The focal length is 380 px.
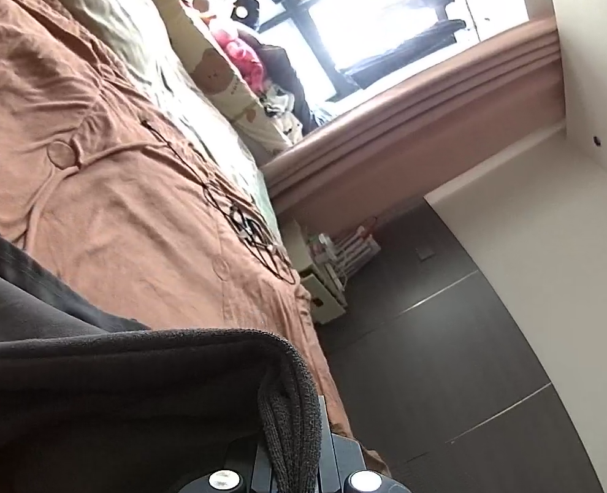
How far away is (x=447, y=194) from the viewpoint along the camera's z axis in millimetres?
2249

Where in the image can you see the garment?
(43, 324)

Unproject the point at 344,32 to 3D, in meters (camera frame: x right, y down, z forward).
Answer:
(0.247, -1.288, 1.983)

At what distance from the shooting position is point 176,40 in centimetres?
134.4

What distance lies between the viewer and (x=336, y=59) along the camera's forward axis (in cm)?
212.0

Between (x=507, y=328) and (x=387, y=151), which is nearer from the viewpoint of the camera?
(x=507, y=328)

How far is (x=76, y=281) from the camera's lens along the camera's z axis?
1.180ft

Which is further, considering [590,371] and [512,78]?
[512,78]

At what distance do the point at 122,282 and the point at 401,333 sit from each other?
1637mm

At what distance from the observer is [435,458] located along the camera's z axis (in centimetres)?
140.6

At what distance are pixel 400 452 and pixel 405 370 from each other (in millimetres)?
409

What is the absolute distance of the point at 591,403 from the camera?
1.206 meters

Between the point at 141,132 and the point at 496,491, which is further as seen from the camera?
the point at 496,491

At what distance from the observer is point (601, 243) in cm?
159.9

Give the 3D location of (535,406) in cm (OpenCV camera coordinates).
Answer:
(104.6, 66.2, 133.4)

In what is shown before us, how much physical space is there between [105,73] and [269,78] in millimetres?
1229

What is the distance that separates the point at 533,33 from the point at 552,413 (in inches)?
75.59

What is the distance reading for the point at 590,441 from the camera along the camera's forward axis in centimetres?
111.2
